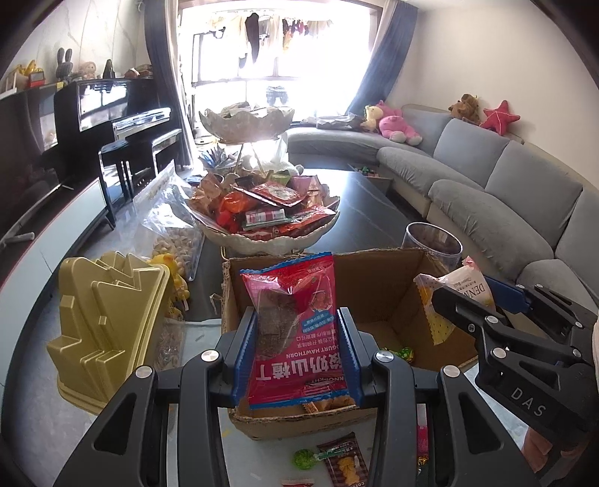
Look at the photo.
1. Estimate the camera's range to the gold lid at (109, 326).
15.2 centimetres
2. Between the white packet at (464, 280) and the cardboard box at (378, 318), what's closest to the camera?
The white packet
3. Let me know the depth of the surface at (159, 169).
162.6 centimetres
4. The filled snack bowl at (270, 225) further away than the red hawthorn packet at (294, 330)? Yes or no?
Yes
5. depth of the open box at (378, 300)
29.0 centimetres
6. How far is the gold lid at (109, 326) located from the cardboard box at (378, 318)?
34.5 centimetres
